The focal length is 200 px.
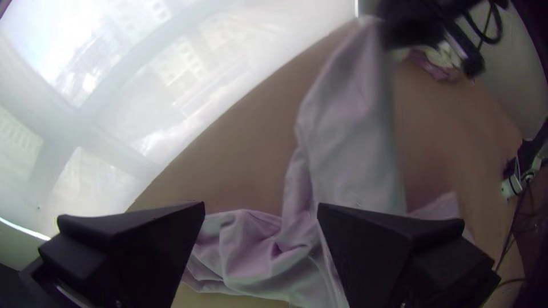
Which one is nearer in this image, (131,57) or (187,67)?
(131,57)

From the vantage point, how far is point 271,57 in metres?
0.707

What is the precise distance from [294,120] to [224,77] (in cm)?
38.8

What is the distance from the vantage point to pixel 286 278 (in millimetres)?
261

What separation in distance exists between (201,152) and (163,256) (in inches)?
14.91

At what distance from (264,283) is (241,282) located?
3.5 centimetres

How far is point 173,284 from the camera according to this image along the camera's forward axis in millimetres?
68

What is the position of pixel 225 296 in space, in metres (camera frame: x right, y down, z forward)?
(-0.063, 0.248, 0.286)

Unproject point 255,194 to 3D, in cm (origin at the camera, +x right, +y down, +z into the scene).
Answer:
(-0.9, 6.7, 35.3)

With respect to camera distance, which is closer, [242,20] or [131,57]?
[131,57]

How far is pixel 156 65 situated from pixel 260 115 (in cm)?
35.1

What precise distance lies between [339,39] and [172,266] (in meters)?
0.627

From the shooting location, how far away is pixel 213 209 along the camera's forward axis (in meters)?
0.363

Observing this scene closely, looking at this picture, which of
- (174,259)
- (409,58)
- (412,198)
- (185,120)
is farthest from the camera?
(185,120)

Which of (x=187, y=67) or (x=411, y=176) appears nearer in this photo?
(x=411, y=176)

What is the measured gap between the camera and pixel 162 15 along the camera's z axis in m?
0.374

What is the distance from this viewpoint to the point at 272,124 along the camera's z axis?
1.333ft

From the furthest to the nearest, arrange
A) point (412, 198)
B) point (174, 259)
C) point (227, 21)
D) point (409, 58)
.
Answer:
point (227, 21)
point (409, 58)
point (412, 198)
point (174, 259)

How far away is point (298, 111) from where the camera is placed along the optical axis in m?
0.402

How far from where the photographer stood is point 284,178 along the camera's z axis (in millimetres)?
350

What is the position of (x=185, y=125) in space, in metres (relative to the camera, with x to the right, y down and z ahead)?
(-0.276, -0.121, 0.684)

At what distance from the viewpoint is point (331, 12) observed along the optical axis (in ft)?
2.255

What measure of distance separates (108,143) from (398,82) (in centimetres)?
85.4
